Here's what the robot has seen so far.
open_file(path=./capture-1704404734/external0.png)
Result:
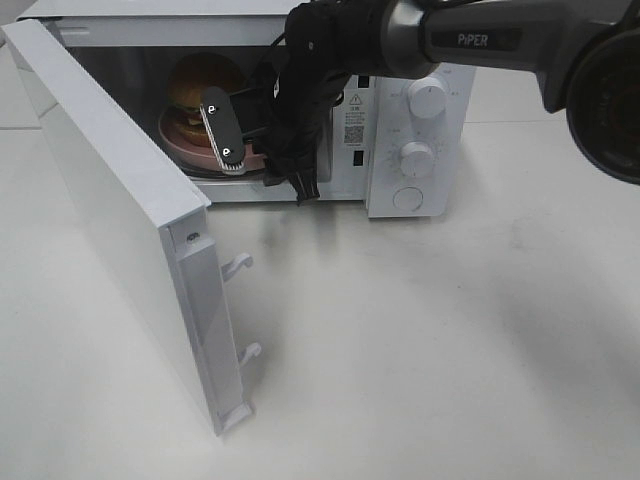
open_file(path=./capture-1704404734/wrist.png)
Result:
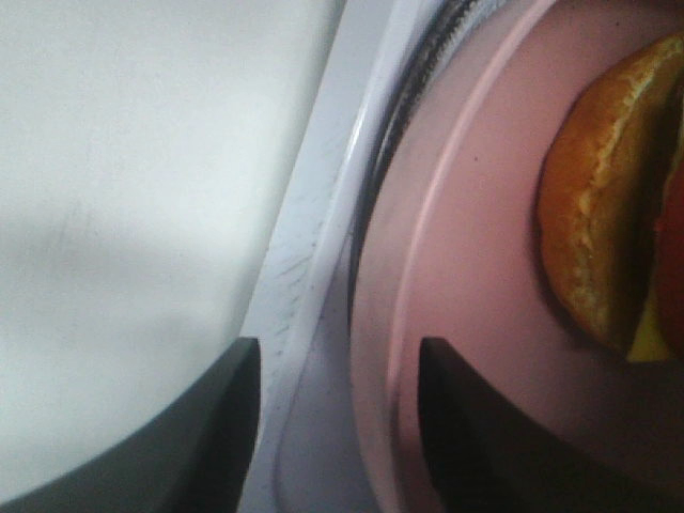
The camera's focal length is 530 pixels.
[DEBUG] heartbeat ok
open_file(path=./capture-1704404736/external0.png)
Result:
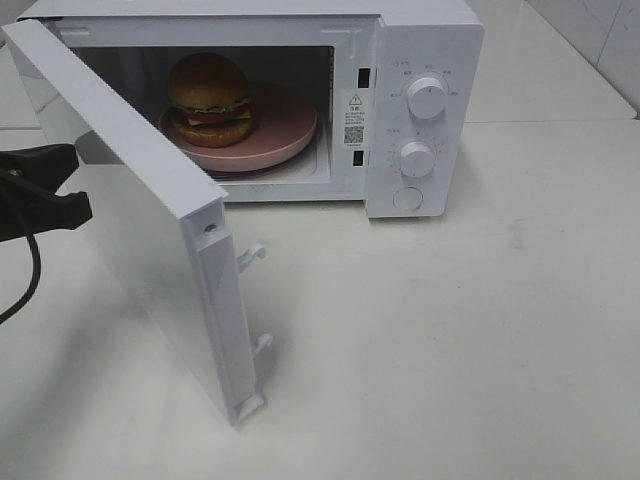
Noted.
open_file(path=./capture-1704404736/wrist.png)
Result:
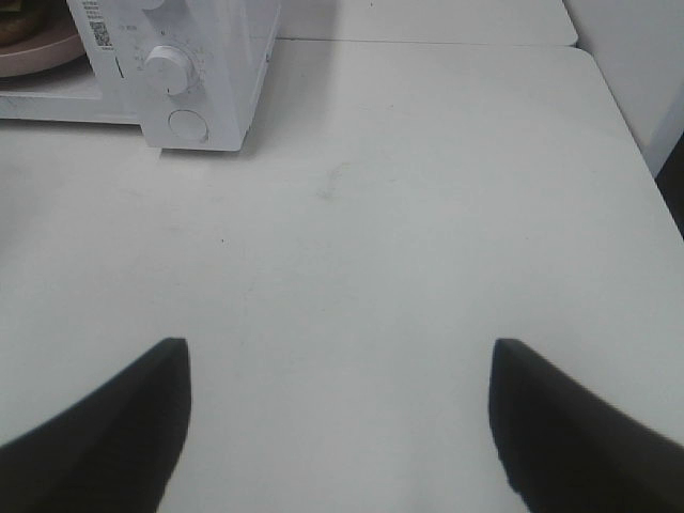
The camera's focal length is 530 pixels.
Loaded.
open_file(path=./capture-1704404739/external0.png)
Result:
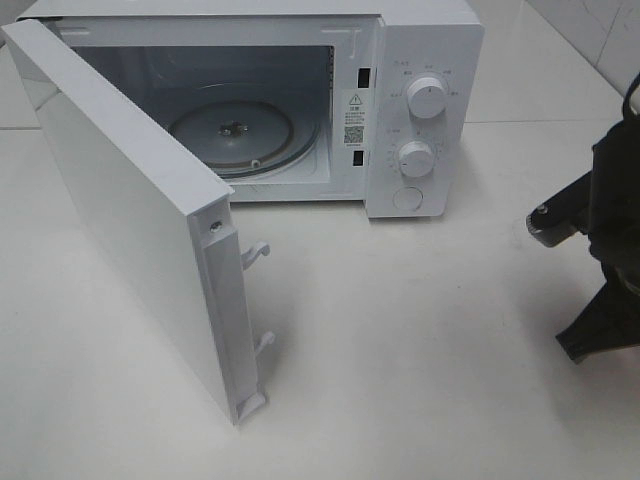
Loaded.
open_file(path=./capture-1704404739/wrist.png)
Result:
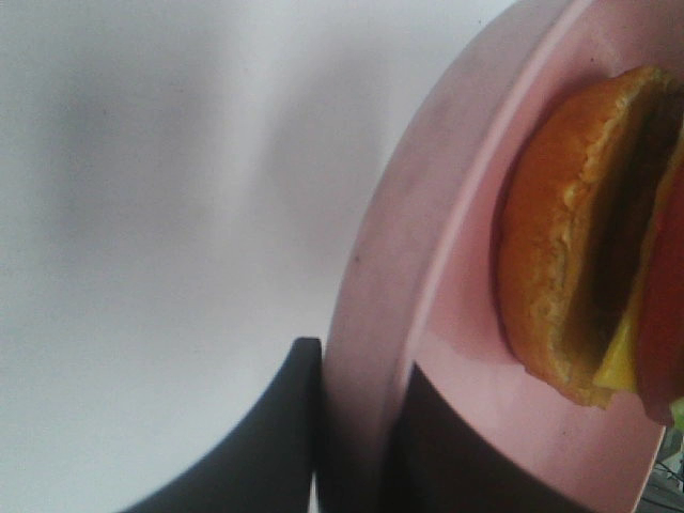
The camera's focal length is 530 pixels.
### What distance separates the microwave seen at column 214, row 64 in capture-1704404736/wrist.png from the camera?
Roughly 17.8 in from the viewpoint.

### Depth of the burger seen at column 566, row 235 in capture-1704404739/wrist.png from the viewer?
Its depth is about 5.1 in.

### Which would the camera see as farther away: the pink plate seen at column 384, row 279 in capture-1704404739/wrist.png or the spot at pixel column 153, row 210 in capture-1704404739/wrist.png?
The spot at pixel column 153, row 210 in capture-1704404739/wrist.png, I'd say.

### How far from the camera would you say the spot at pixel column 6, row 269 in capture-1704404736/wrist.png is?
Estimated at 17.5 in.

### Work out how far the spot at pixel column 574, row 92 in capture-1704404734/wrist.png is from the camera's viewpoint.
Roughly 6.7 in.

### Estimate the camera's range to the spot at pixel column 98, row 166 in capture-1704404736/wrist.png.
Maybe 20.9 in.

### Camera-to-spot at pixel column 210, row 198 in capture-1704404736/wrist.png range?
It's roughly 19.8 in from the lens.

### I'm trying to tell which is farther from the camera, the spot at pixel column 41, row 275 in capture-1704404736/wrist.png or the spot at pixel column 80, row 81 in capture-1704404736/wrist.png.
It's the spot at pixel column 80, row 81 in capture-1704404736/wrist.png.

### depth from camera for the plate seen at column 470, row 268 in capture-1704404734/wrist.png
I'd estimate 6.5 in.

